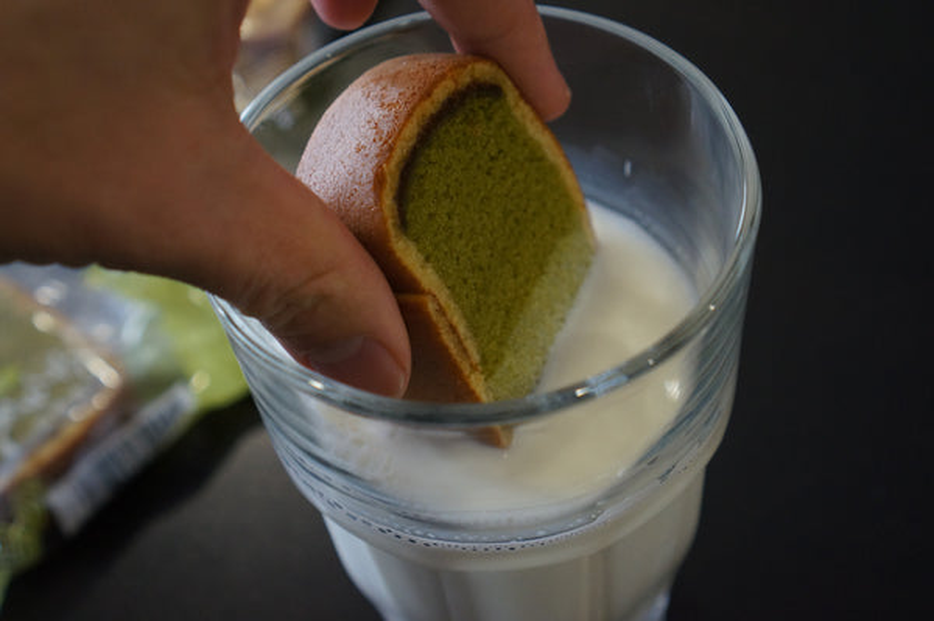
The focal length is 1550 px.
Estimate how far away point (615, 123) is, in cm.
27.0
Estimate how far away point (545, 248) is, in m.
0.26
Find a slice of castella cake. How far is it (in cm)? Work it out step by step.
Position in the image: (456, 217)
Opposite edges: (394, 61), (506, 441)
Size in the image = √((506 - 394)² + (441 - 61)²) = 396 px
True size ≈ 6.0 cm
Depth = focal length · true size / size in the image = 1550 · 6.0 / 396 = 23.5 cm
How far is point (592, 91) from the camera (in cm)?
26.8
